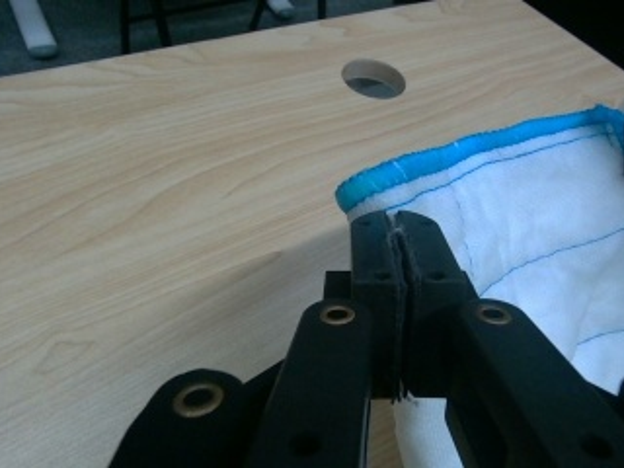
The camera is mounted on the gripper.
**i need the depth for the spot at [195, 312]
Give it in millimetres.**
roughly 198 millimetres

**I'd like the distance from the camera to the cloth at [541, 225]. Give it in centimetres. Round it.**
roughly 14 centimetres

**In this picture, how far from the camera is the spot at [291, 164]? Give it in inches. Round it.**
roughly 10 inches

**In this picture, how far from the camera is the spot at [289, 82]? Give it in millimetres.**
roughly 306 millimetres

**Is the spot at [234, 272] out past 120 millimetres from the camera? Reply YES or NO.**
YES

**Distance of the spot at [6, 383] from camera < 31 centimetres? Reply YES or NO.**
YES

